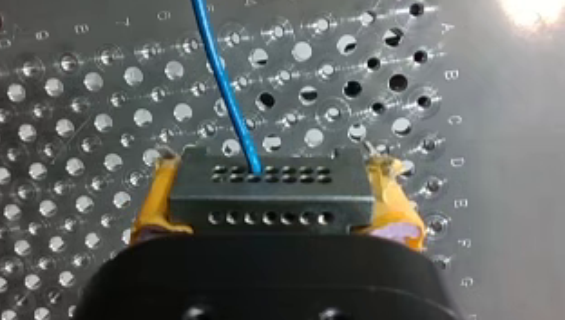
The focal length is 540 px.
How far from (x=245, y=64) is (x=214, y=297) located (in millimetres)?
188

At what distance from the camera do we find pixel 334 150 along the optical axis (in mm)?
260

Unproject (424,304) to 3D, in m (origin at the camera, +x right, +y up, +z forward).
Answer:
(0.020, -0.020, 0.077)

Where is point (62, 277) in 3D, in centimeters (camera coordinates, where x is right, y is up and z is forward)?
(-11.8, -6.3, 29.1)

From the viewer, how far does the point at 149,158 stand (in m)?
0.268

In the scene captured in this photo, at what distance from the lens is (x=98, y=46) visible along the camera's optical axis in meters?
0.256

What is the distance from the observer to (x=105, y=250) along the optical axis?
28.5 centimetres

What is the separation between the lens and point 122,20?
25.2 centimetres

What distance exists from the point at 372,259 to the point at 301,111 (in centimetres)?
17.8

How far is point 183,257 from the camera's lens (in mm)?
84

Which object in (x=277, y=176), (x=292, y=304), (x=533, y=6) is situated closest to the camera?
(x=292, y=304)

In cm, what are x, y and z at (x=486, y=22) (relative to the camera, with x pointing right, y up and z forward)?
(9.2, 6.3, 24.9)

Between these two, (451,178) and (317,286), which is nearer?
(317,286)

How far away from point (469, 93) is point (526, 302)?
115 mm

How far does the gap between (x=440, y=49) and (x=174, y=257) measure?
0.203 metres

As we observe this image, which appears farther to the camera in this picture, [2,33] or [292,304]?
[2,33]

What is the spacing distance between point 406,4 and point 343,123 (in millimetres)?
61

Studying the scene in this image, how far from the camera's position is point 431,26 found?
0.820 ft

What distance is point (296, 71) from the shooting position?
25.2cm

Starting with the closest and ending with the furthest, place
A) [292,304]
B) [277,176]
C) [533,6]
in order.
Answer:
[292,304]
[277,176]
[533,6]

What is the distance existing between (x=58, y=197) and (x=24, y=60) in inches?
2.77

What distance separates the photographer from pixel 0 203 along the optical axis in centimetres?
28.2

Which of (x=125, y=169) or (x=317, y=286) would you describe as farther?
(x=125, y=169)
